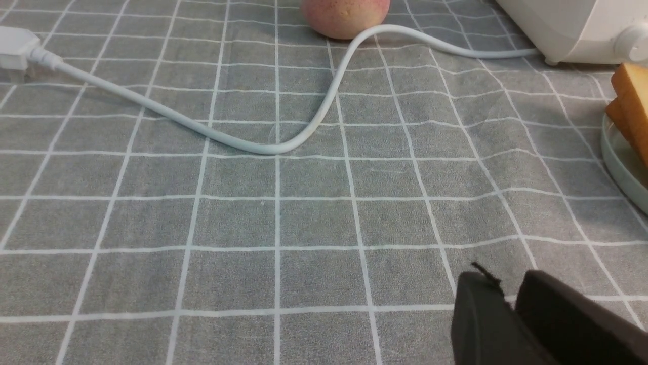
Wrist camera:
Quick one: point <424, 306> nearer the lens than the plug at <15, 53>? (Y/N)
Y
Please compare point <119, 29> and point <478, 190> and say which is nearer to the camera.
Point <478, 190>
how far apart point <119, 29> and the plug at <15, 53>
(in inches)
3.9 inches
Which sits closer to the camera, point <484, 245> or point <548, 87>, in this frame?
Point <484, 245>
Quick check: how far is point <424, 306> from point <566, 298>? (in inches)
5.6 inches
